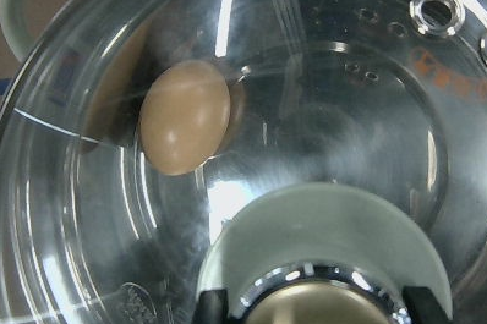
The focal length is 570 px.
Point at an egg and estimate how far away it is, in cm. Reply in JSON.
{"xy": [186, 108], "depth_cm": 27.1}
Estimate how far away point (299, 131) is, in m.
0.296
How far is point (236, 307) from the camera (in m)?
0.144
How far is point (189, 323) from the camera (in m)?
0.252
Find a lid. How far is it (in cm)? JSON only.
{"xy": [422, 111], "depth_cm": 28.5}
